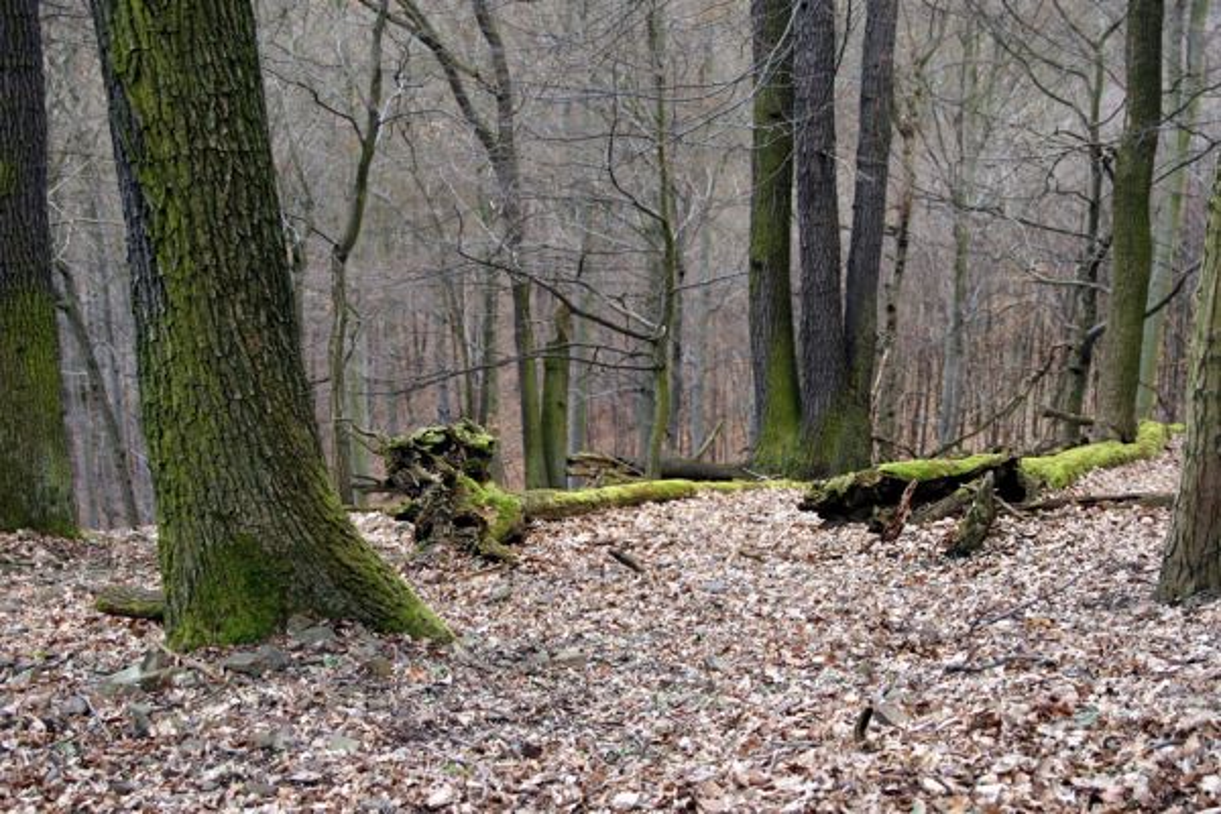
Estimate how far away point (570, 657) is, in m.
5.30
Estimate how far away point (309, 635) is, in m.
4.59
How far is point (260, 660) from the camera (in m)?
4.36
